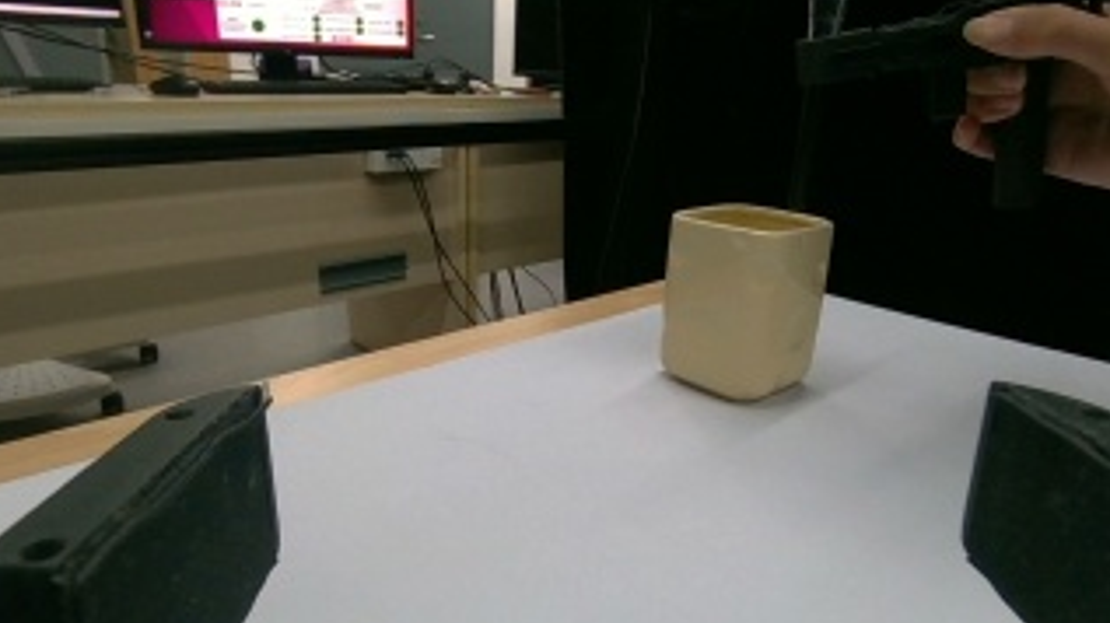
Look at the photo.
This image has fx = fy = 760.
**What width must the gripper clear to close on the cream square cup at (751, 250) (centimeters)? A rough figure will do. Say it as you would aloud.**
ten centimetres

